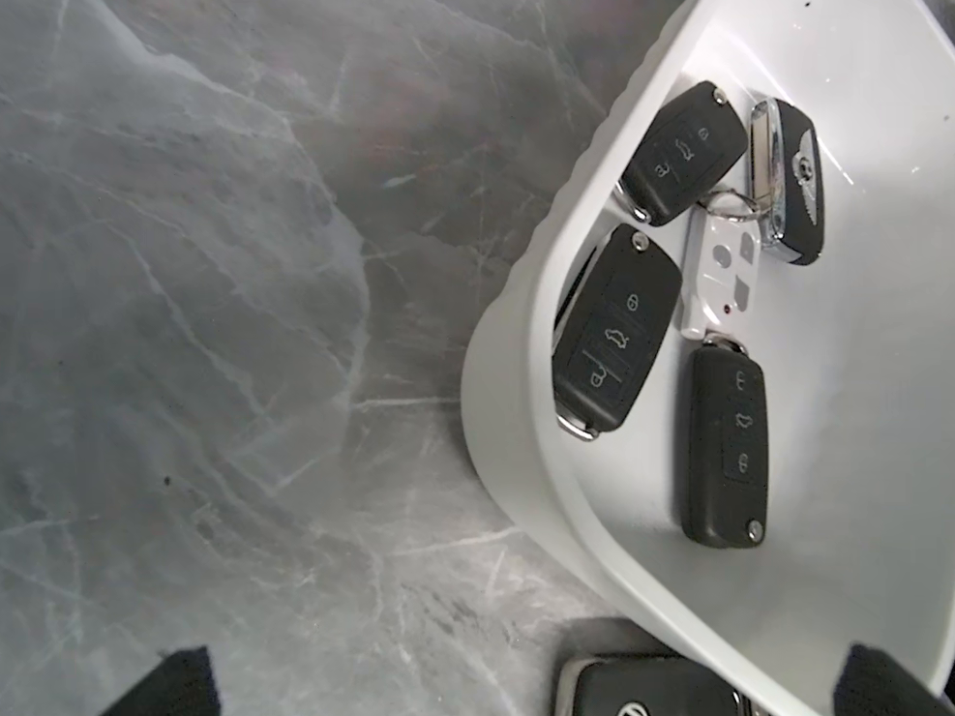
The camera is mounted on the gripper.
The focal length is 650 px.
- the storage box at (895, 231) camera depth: 28.9 centimetres
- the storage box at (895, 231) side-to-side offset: Right 16.0 centimetres
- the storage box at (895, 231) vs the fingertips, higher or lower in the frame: Higher
